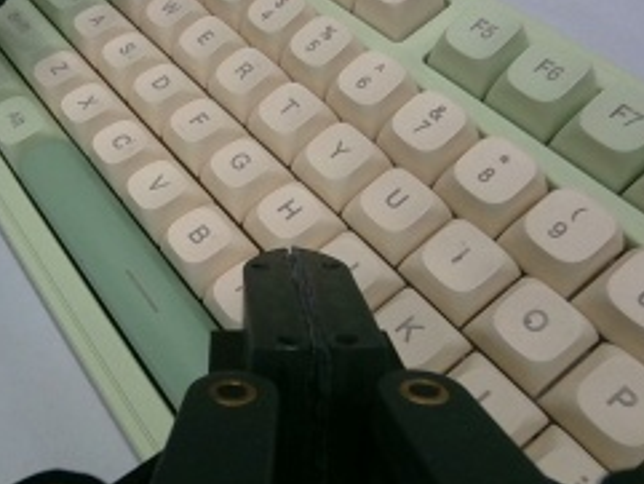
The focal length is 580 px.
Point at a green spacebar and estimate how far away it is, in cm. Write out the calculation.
Position in the image: (164, 319)
Opposite edges: (89, 285), (152, 243)
Size in pixels = √((152 - 89)² + (285 - 243)²) = 76 px
True size ≈ 1.8 cm
Distance from the camera = focal length · true size / size in pixels = 580 · 1.8 / 76 = 13.7 cm
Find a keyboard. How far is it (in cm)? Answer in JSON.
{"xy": [217, 100], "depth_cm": 16.1}
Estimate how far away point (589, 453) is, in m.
0.103
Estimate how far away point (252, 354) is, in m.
0.075
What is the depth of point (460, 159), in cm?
12.7
